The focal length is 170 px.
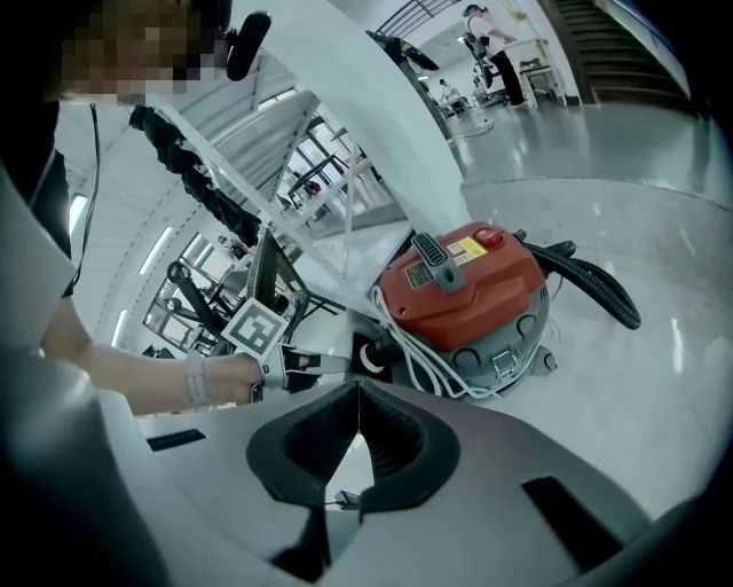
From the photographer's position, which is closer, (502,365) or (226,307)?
(502,365)

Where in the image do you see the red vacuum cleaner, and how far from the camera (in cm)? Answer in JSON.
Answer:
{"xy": [464, 288], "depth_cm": 21.8}

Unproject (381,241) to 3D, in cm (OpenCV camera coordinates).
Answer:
(9.8, -32.5, 98.0)

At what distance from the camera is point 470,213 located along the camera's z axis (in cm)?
67.5

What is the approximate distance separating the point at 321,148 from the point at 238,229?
436.5 cm

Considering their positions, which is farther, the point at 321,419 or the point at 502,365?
the point at 502,365

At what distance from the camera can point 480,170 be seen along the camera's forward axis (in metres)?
0.60

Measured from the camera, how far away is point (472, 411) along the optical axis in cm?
6.4

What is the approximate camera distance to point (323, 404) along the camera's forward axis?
74 mm

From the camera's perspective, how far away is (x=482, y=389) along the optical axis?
235mm

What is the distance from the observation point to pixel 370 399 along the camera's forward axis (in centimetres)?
8.8

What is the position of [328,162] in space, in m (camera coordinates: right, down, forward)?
(-0.567, -2.071, 2.239)

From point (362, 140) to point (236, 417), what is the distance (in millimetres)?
792

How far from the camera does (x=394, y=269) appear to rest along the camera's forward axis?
327mm

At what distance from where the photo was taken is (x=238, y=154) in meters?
0.53

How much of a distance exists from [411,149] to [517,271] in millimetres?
542

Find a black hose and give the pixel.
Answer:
(591, 281)

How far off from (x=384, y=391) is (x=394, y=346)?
0.614ft

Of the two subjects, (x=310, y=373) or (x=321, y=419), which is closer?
(x=321, y=419)
